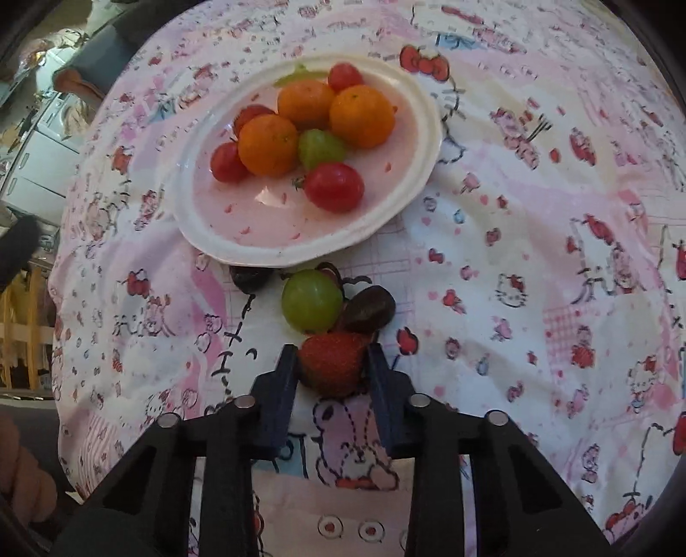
Operator: What's the range from the camera to the point at (254, 86)?
A) 18 cm B) 39 cm C) 85 cm D) 182 cm
Robot: A
Operator: I'd like to know which is nearer the camera: the strawberry at (332, 364) or the point at (157, 266).
A) the point at (157, 266) B) the strawberry at (332, 364)
Robot: B
Operator: At what distance from the camera does the green grape at (310, 300) appear?
A) 9 cm B) 13 cm C) 18 cm D) 25 cm
Robot: B
Operator: Which is at a greater distance from the camera, the point at (311, 294) or the point at (332, 88)?
A) the point at (332, 88) B) the point at (311, 294)
Robot: A
Operator: The point at (345, 284) and the point at (178, 145): how much farther off is the second one?
A) 2 cm B) 3 cm C) 1 cm D) 5 cm
Robot: D
Operator: Compute the depth of the point at (282, 191) in camera coordinates.
A) 8 cm B) 17 cm C) 6 cm D) 12 cm
Robot: B
